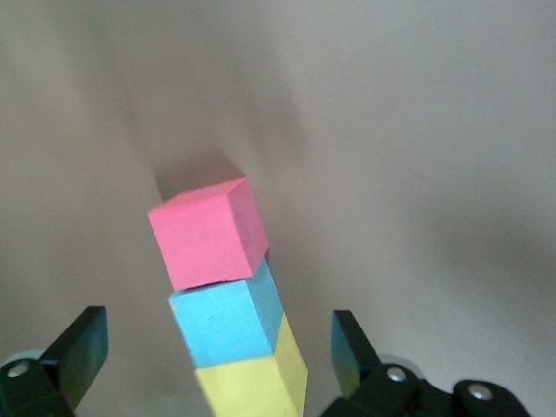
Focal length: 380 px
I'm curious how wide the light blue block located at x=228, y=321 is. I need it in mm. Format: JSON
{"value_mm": 81}
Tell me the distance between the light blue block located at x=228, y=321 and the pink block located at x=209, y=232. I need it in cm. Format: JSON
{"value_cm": 6.7}
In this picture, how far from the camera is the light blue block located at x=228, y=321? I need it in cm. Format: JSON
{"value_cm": 26.9}
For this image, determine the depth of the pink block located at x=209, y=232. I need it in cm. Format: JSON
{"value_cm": 25.6}
